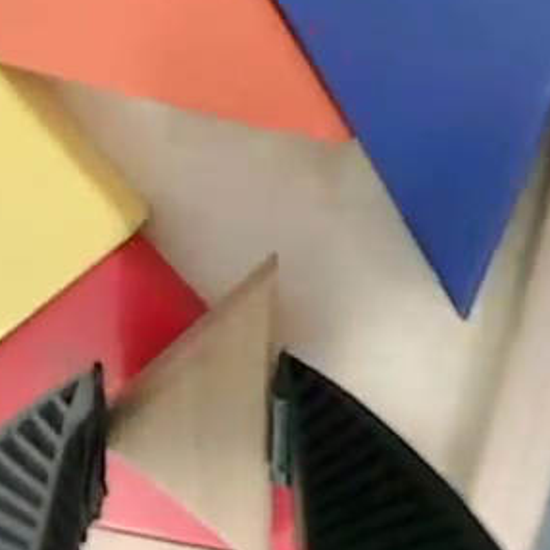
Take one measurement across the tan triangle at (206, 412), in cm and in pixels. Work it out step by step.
Real size ≈ 2.3 cm
Edges: (112, 409), (267, 415)
Size in pixels = √((267 - 112)² + (415 - 409)²) = 155 px
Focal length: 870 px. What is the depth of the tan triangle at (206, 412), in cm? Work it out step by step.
Distance = focal length · real size / size in pixels = 870 · 2.3 / 155 = 12.9 cm
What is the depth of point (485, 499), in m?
0.133
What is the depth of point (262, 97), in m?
0.117
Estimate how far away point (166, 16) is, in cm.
11.5
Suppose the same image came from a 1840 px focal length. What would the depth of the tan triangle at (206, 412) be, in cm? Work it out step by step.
Distance = focal length · real size / size in pixels = 1840 · 2.3 / 155 = 27.3 cm
